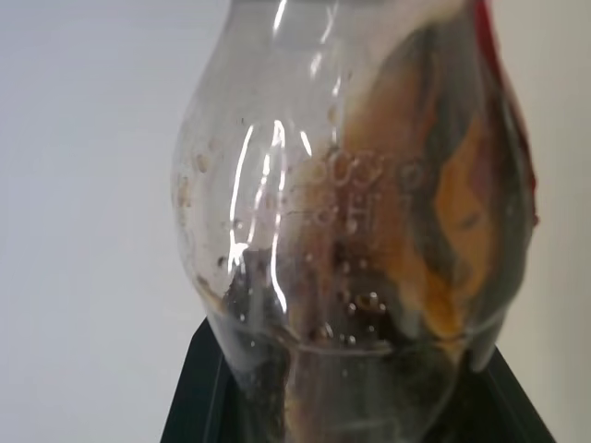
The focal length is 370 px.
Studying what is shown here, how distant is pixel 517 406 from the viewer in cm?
6.5

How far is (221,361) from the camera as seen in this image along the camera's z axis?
0.065 metres

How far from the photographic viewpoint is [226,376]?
2.48 inches

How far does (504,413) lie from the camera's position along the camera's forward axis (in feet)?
0.205
